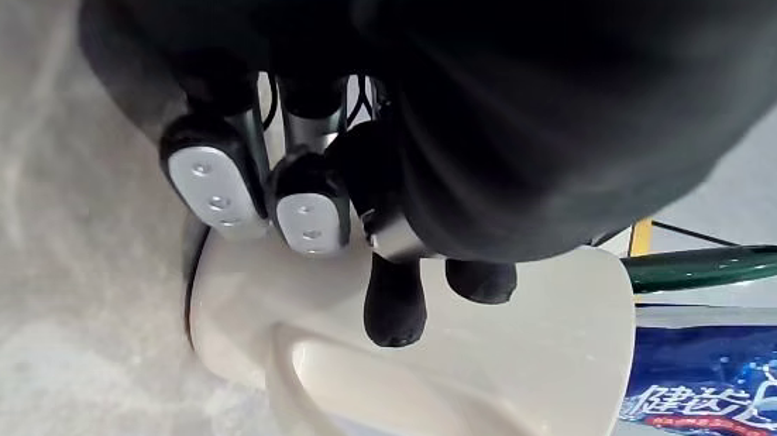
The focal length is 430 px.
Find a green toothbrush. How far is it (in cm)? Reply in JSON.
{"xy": [712, 265], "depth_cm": 19.2}
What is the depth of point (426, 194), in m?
0.074
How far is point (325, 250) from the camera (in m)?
0.111
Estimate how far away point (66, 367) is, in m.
0.132
